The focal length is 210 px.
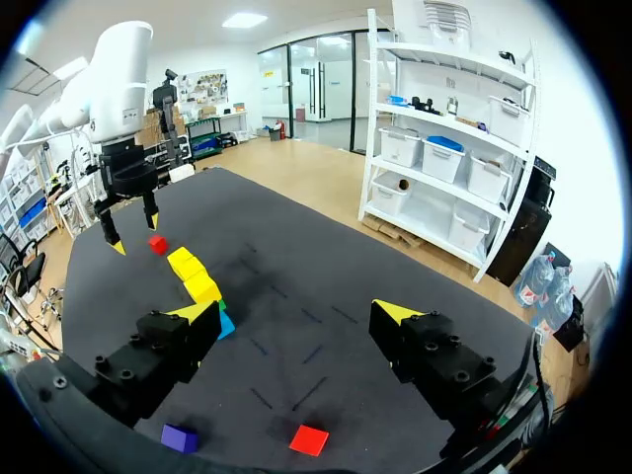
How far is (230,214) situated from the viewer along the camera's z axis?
0.493 metres

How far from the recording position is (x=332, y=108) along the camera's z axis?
10.703 ft

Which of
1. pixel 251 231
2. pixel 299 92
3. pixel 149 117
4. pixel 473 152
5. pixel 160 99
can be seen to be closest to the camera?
pixel 251 231

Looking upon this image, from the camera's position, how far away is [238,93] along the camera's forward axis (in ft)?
11.498

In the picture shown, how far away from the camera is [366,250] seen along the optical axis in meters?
0.386

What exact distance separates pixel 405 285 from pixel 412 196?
1.700 m

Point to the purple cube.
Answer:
(179, 436)

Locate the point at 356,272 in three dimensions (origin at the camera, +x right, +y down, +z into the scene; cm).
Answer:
(9.3, 7.2, 34.3)

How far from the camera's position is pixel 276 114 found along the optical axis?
4.051 meters

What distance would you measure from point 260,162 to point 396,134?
7.423 ft

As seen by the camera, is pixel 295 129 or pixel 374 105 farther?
pixel 295 129

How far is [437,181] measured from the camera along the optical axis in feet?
3.675

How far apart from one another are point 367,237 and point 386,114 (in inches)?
117.47

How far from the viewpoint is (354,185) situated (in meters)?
2.356

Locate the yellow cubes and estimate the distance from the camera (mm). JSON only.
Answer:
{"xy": [195, 277], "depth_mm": 219}

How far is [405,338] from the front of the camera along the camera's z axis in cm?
6.6

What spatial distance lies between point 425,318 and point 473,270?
5.685 ft

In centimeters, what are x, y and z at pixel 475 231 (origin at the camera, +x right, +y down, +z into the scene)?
(118.0, 1.2, 106.1)

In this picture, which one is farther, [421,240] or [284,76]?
[284,76]
